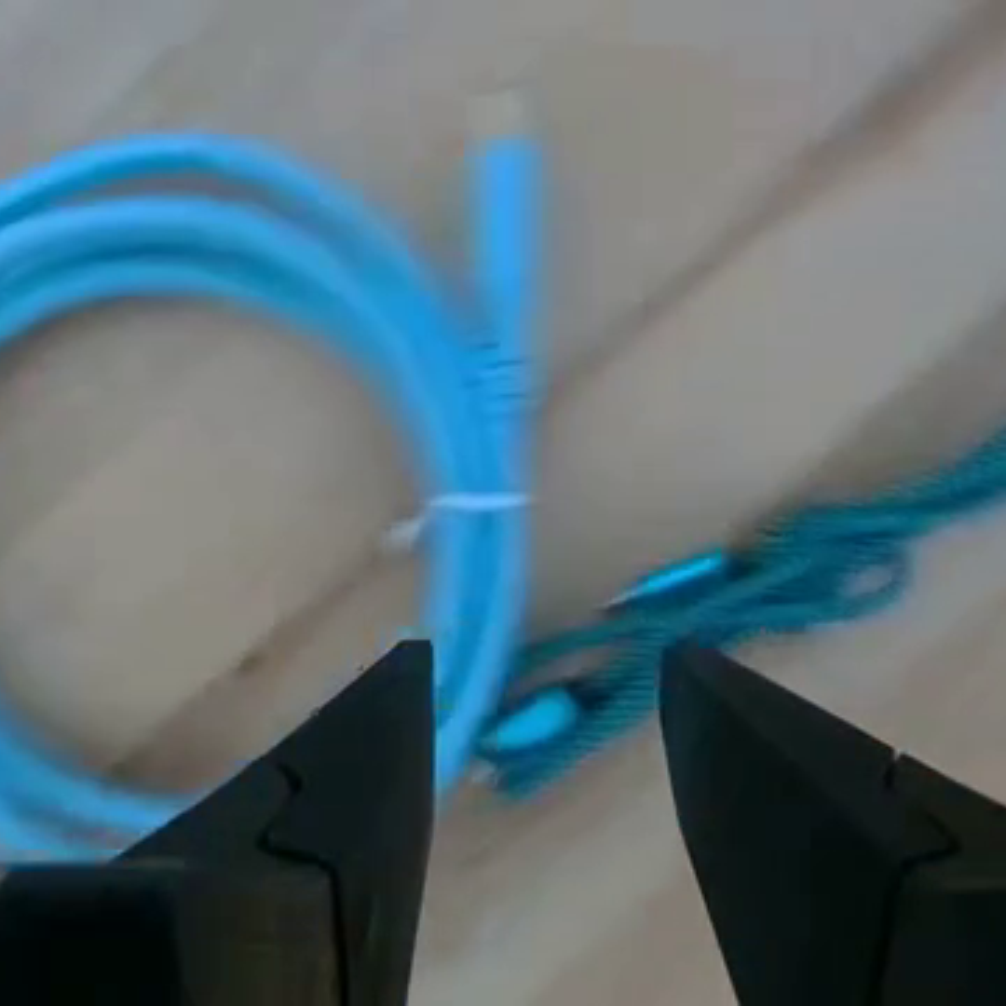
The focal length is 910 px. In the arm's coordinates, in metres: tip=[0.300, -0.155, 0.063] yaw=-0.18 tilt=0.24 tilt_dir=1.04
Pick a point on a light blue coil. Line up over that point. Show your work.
Light blue coil: at (289, 252)
Spot straight below the gripper: (493, 582)
Gap right in the image ≈ -0.035 m
Gap up in the image ≈ 0.057 m
Image right, in the arm's axes = (cos(yaw), sin(yaw)) = (cos(-0.18), sin(-0.18)) = (0.984, -0.179)
Image up, in the arm's axes = (-sin(yaw), cos(yaw)) = (0.179, 0.984)
Move = gap right × image right + gap up × image up = -0.035 × (0.984, -0.179) + 0.057 × (0.179, 0.984) = (-0.024, 0.062) m
New position = tip + move = (0.300, -0.155) + (-0.024, 0.062) = (0.276, -0.093) m
Distance to move = √((-0.024)² + 0.062²) = 0.066 m
Lined up to begin with (within 0.02 m)? 0.066 ≥ 0.02, so no
